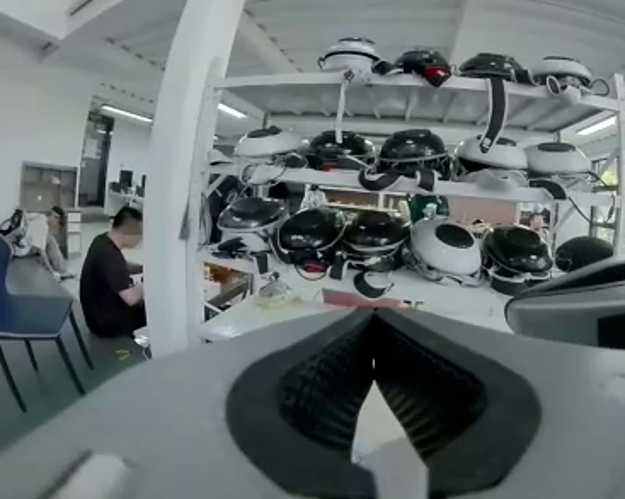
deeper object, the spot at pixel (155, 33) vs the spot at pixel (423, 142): the spot at pixel (155, 33)
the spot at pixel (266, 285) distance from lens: 1.6 m
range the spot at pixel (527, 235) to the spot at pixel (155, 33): 3.5 m
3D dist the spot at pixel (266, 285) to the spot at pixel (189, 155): 0.9 m
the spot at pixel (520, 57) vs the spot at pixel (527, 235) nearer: the spot at pixel (527, 235)
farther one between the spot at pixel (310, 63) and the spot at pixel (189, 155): the spot at pixel (310, 63)
